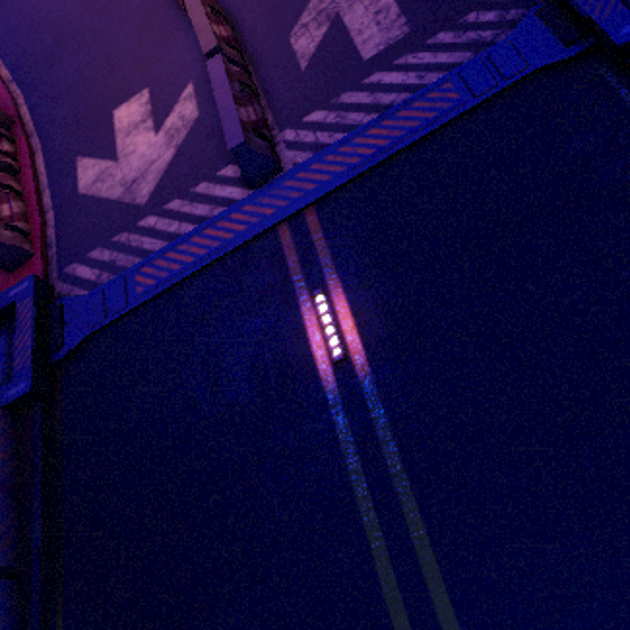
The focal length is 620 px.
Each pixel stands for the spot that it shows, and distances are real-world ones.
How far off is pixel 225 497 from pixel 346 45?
7.76 m

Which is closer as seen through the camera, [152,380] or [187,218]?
[152,380]

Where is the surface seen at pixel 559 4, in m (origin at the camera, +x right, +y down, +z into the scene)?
(3.48, -4.38, 8.60)

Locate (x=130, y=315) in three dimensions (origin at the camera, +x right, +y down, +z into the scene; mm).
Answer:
(-2942, 12, 10433)

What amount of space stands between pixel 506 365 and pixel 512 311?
2.24 feet

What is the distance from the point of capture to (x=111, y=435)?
9.40 metres

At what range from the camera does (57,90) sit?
51.0 feet

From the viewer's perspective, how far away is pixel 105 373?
1009 cm

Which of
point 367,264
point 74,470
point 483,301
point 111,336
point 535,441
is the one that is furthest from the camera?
point 111,336

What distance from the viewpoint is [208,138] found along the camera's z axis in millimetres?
11622

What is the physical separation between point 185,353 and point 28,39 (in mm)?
12994

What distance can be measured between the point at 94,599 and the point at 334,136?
7.45 metres

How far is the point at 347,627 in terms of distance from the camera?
6.40 m

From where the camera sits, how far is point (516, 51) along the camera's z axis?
8747mm

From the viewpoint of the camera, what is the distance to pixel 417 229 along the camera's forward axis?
8282 mm

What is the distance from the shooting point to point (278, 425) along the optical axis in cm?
799

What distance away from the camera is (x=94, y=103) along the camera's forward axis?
47.1 ft

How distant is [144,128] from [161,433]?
6.76 m

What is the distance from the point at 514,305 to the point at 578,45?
3.89 m

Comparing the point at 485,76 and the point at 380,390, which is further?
the point at 485,76

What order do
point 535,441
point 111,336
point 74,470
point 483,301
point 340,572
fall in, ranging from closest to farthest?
1. point 535,441
2. point 340,572
3. point 483,301
4. point 74,470
5. point 111,336

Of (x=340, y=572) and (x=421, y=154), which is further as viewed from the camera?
(x=421, y=154)

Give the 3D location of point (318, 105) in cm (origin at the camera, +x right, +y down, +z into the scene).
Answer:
(12, -349, 1050)
